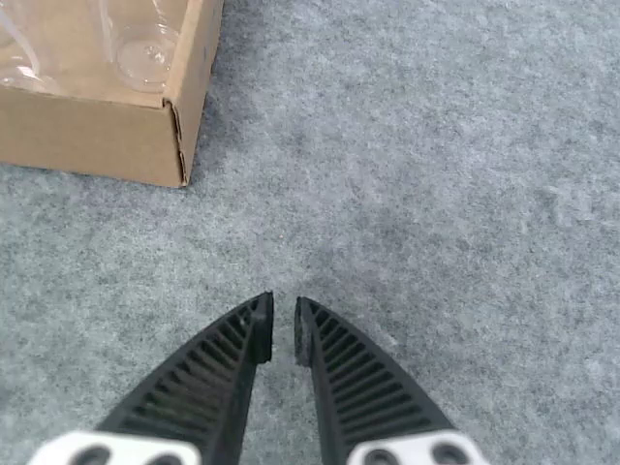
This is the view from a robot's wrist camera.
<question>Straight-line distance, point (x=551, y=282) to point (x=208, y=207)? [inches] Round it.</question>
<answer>Roughly 6in.</answer>
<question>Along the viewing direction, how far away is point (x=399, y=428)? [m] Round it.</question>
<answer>0.09m or so.</answer>
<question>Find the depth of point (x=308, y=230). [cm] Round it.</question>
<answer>The camera is 19cm from point (x=308, y=230).</answer>
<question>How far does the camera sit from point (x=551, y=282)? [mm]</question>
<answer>The camera is 199mm from point (x=551, y=282).</answer>
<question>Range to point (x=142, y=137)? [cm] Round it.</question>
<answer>Depth: 15cm.</answer>
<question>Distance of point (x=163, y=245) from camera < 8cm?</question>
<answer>no</answer>
